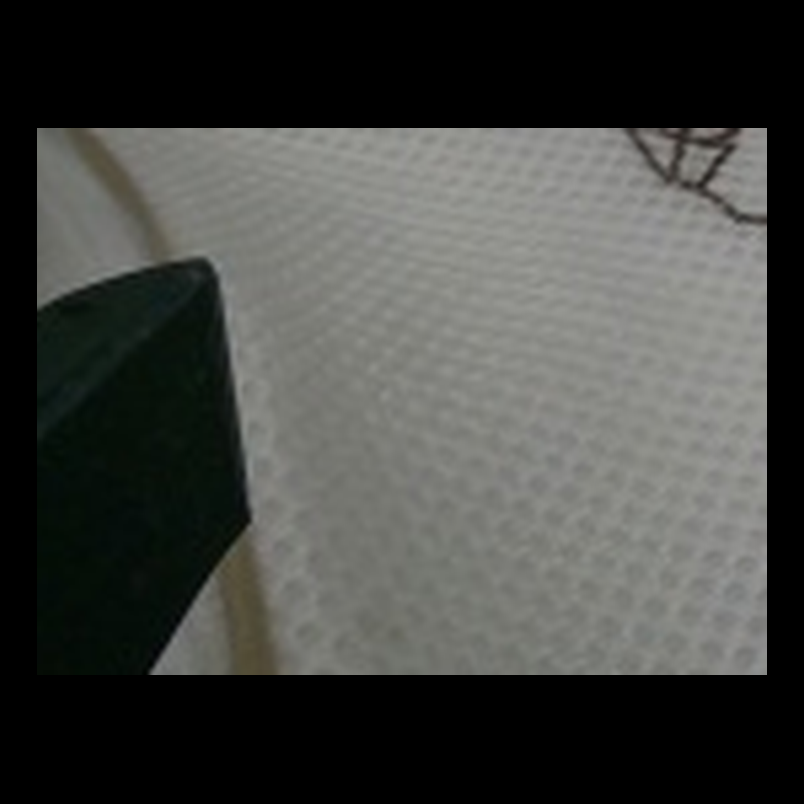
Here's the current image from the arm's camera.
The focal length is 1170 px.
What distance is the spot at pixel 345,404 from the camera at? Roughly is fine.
About 7 inches.
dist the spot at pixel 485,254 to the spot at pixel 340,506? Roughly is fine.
About 2 inches.
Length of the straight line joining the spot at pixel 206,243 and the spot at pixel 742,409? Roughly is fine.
About 3 inches.
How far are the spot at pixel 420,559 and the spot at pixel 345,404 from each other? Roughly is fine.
About 1 inch.
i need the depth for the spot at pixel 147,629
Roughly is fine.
About 3 inches.
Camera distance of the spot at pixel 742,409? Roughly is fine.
About 6 inches.
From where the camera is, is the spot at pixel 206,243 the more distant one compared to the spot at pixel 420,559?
Yes.
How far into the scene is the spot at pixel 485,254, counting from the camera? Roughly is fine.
About 7 inches.
